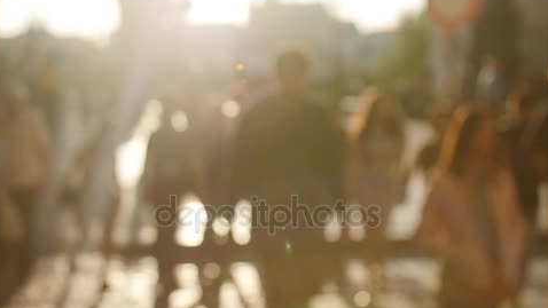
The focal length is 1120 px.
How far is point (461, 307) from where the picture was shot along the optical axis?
498 cm

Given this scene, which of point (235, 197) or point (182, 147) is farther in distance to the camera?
point (182, 147)

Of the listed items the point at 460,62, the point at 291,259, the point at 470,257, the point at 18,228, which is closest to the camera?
the point at 470,257

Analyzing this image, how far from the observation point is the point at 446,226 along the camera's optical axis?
4926 millimetres

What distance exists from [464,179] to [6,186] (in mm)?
4891

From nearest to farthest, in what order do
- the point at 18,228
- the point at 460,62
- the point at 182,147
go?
the point at 182,147 → the point at 18,228 → the point at 460,62

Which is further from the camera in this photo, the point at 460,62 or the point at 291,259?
the point at 460,62

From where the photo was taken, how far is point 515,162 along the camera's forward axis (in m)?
8.27

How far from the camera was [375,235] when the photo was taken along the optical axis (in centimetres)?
900

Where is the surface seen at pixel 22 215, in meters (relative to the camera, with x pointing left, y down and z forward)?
(2.10, 0.52, 9.33)

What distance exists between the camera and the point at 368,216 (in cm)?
909

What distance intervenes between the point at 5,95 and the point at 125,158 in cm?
1902

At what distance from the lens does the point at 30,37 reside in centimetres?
3143

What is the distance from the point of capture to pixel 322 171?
609 centimetres

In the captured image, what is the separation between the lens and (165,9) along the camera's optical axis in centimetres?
1222

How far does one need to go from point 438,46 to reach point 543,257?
161ft

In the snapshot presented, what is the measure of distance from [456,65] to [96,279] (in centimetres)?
4062

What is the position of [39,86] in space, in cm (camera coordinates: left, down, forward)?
(302, -87, 1436)

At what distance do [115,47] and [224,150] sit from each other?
84.3ft

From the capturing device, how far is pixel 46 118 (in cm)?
1471

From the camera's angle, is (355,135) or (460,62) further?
(460,62)

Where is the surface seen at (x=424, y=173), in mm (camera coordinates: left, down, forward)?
(-1325, 171, 9831)

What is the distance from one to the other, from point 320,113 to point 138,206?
9601 mm
